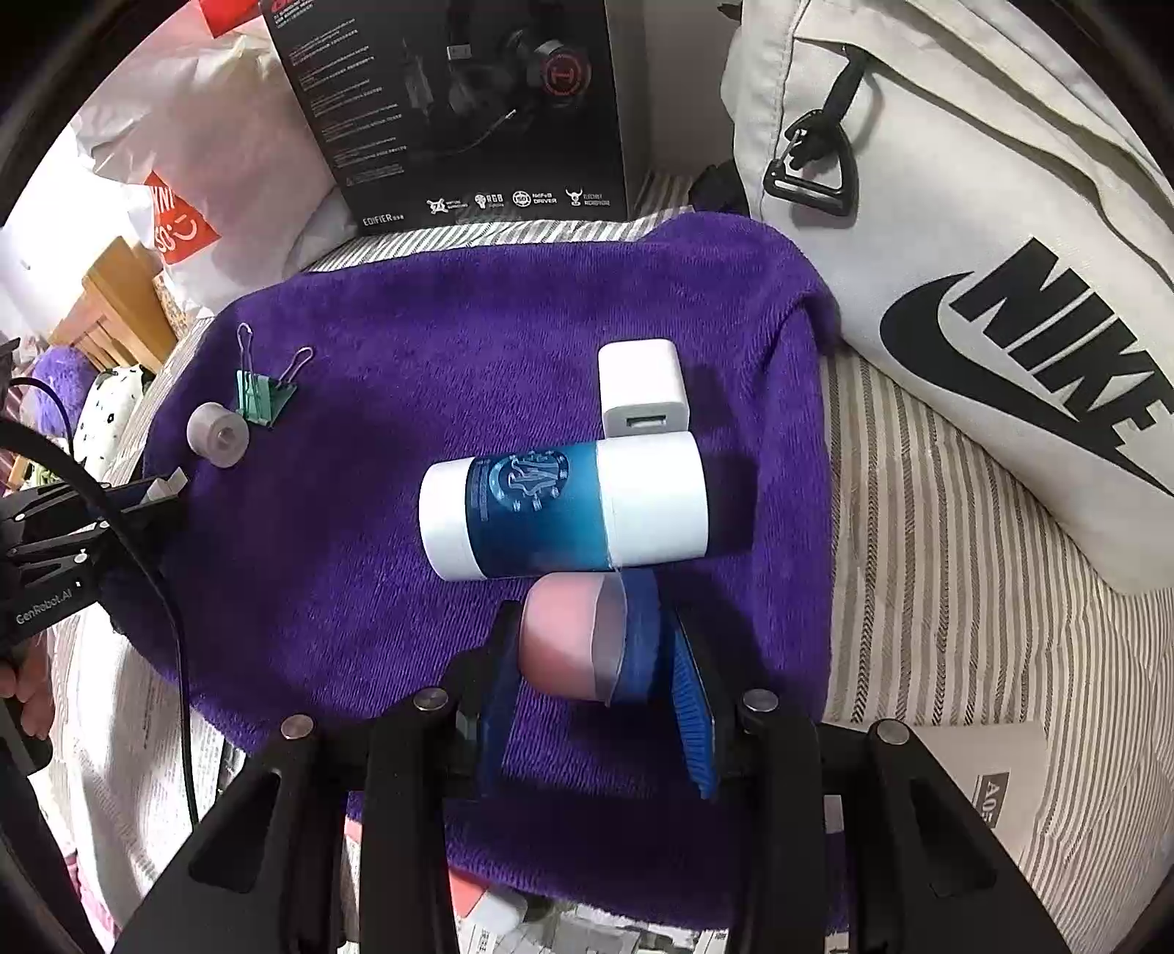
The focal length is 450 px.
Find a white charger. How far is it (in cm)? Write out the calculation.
Location: (642, 385)
Opposite edges: (600, 390), (683, 383)
Apparent size = √((683 - 600)² + (390 - 383)²) = 83 px
Actual size ≈ 2.6 cm
Distance from the camera = focal length · actual size / apparent size = 450 · 2.6 / 83 = 14.1 cm
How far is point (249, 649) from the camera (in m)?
0.136
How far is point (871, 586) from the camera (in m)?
0.127
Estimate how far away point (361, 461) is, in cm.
16.7
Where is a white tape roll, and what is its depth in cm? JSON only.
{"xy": [218, 432], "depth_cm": 16.4}
